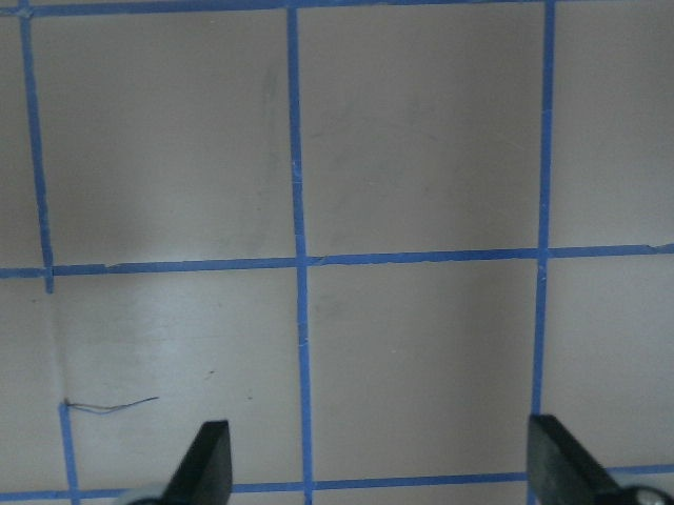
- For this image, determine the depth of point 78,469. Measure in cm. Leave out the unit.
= 51
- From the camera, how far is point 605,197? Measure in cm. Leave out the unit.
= 47
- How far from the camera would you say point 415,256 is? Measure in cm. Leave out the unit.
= 48
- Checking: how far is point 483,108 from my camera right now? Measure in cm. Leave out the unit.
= 46
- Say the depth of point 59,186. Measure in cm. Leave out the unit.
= 46
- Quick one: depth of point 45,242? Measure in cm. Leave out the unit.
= 47
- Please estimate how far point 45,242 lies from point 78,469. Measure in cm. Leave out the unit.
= 24
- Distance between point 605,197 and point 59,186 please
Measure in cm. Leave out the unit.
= 52
